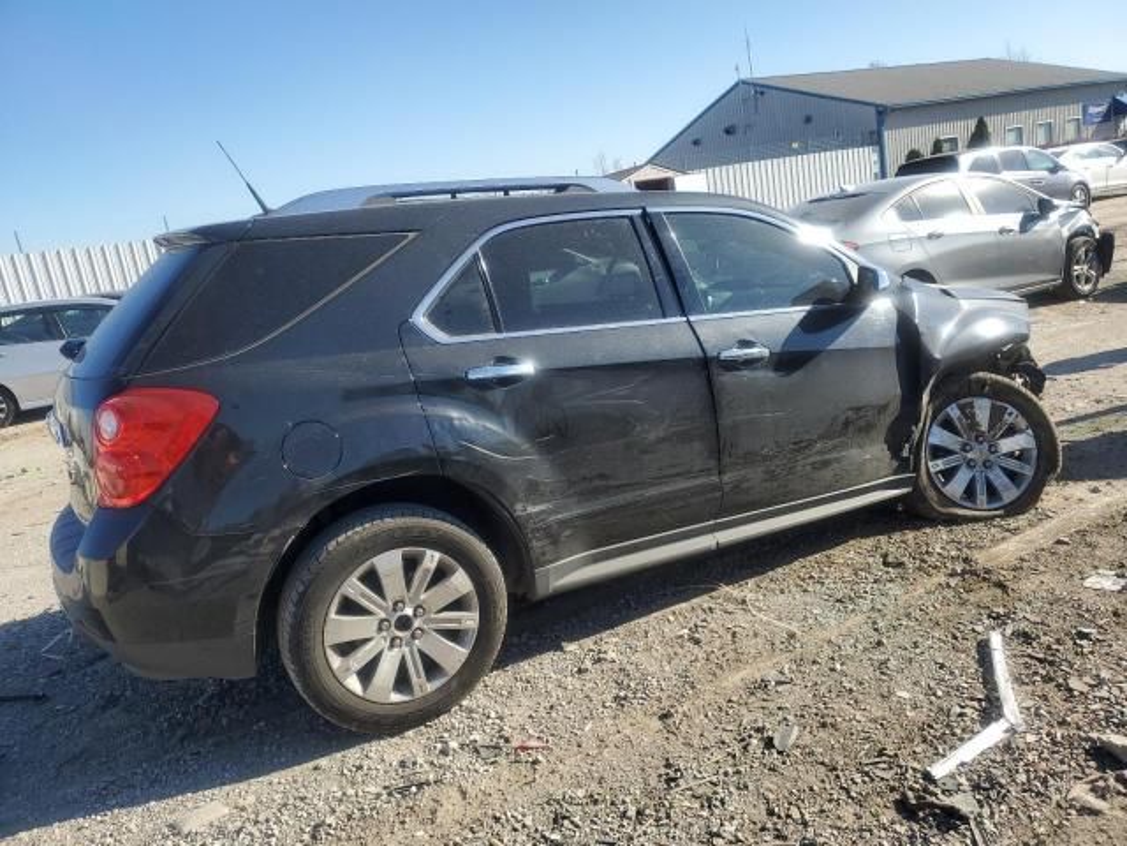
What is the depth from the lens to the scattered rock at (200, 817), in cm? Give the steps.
Opposite edges: (175, 831), (224, 804)
Real span across the line of sight ≈ 18.2 cm
Span in pixels = √((224 - 175)² + (831 - 804)²) = 56 px
Focal length ≈ 910 px
Depth = focal length × real span / span in pixels = 910 × 18.2 / 56 = 295.8 cm
